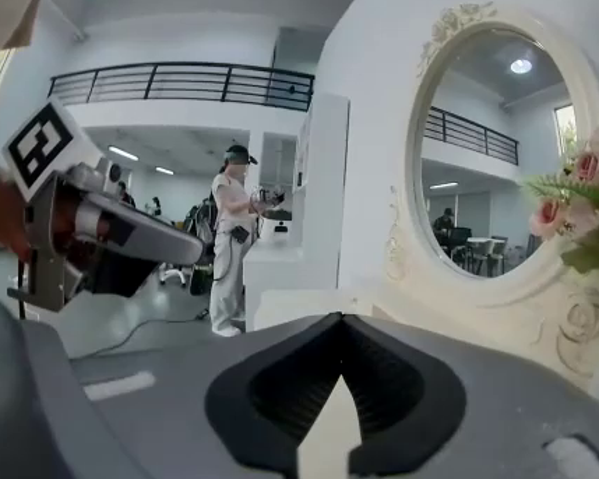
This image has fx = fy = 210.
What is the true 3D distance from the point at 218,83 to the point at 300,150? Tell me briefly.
Measured in 3D, the distance from the point at 218,83 to the point at 300,150 is 2.57 meters.
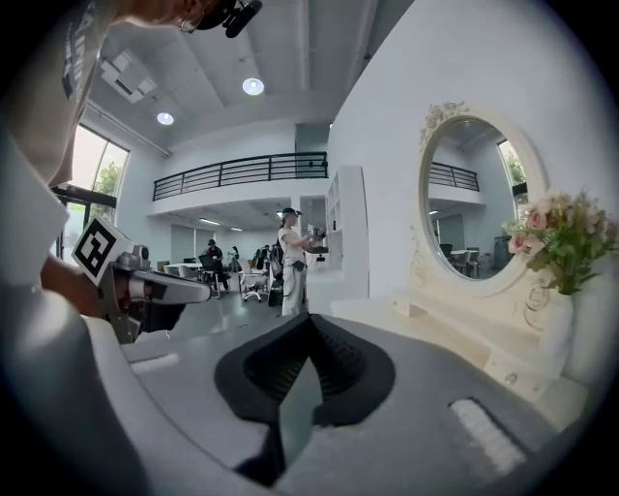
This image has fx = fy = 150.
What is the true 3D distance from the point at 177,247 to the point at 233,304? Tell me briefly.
Measured in 3D, the distance from the point at 177,247 to the point at 233,304 is 3.86 meters.
